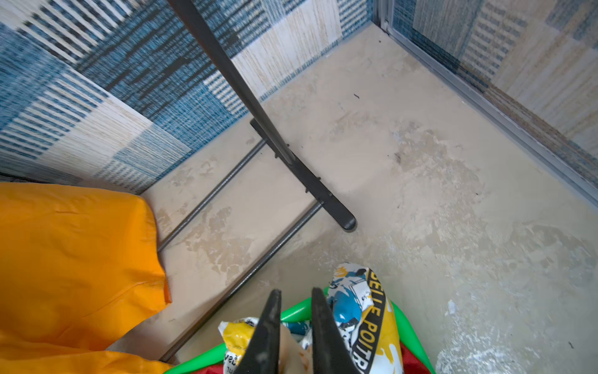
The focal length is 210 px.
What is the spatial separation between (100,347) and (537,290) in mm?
668

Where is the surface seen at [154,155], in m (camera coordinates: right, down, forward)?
(-0.352, -0.069, 0.525)

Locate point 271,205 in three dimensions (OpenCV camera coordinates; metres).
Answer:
(-0.048, 0.038, 0.421)

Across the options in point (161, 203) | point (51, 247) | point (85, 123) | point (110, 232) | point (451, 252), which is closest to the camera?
point (451, 252)

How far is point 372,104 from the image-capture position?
0.415 metres

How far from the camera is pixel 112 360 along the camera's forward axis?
1.153 ft

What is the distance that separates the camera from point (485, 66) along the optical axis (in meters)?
0.356

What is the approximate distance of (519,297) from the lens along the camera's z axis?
264mm

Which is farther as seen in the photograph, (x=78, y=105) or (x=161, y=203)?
(x=161, y=203)

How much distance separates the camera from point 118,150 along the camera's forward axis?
18.64 inches

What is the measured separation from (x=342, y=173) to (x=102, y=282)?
0.502m

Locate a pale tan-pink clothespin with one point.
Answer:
(292, 354)

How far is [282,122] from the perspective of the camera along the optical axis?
476 millimetres

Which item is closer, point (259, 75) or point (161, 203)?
point (259, 75)

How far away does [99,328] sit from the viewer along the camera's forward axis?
37.8cm

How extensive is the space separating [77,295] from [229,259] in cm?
26.4

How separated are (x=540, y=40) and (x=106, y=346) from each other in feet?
2.631

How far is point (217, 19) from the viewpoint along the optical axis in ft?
1.249
